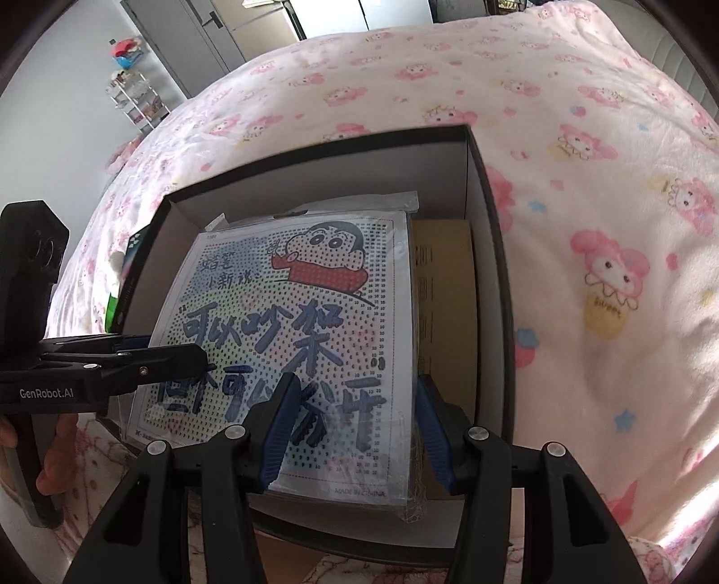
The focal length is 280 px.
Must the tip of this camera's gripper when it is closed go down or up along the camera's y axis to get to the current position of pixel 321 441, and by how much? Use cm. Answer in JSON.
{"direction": "down", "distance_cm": 2.4}

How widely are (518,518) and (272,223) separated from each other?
0.883ft

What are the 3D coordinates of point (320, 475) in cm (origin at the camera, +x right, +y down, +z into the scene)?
(-1.6, 7.4, 10.4)

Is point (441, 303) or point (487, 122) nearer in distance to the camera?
point (441, 303)

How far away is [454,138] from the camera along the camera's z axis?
15.3 centimetres

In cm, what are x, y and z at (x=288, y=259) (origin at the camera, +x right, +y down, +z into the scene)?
(-4.3, -2.9, 16.9)

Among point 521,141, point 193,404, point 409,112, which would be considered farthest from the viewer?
point 409,112

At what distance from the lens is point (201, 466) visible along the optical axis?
0.202 ft

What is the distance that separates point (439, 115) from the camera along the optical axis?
30.2 centimetres

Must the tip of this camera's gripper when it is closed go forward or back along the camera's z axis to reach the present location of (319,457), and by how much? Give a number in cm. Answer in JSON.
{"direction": "back", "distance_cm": 2.1}

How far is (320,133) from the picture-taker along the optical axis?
345 mm

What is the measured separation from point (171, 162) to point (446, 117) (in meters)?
0.603

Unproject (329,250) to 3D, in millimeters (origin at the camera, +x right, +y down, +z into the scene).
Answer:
(-17, -34, 167)

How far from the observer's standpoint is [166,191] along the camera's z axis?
42.5cm

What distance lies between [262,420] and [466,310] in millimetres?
140

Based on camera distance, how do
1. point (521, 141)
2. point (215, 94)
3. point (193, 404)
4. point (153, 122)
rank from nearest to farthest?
point (193, 404)
point (521, 141)
point (215, 94)
point (153, 122)

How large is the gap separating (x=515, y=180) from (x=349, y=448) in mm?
272

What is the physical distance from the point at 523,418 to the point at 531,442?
1.8cm

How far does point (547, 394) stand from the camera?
14.9cm

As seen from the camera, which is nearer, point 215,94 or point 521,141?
point 521,141

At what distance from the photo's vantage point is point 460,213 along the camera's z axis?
0.710 feet

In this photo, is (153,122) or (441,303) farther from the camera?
(153,122)

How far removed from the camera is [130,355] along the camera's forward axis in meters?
0.110

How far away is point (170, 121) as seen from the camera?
28.86 inches

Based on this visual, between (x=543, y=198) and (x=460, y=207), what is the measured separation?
0.094 m

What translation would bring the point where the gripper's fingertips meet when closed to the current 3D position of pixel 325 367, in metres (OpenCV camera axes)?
(-0.016, -0.007, 0.001)

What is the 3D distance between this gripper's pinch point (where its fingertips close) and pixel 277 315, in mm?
59
